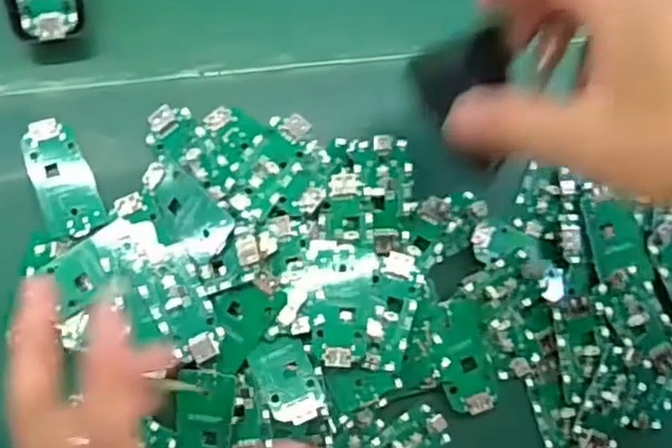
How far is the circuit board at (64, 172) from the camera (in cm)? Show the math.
Opposite edges: (38, 120), (82, 238)
Real span ≈ 6.9 cm
Span in pixels = √((82 − 38)² + (238 − 120)²) = 126 px
Focal length ≈ 670 px
Depth = focal length × real span ÷ span in pixels = 670 × 6.9 ÷ 126 = 36.7 cm
